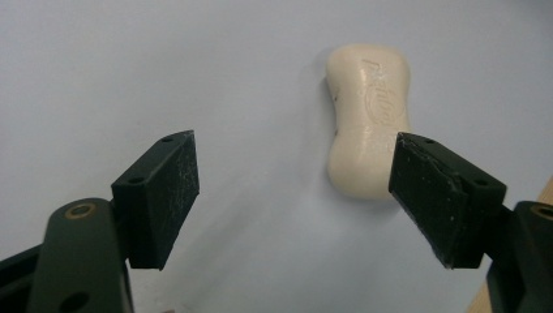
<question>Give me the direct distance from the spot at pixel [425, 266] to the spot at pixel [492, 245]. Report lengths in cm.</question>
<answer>9.9</answer>
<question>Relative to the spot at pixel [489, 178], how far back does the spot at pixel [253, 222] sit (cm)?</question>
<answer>8.3</answer>
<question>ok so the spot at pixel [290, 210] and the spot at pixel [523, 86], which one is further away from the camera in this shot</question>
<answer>spot at pixel [523, 86]</answer>
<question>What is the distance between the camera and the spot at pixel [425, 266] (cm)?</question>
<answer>15.8</answer>
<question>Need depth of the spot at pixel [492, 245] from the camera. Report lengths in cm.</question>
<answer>7.2</answer>
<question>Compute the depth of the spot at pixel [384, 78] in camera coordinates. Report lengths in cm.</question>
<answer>15.6</answer>
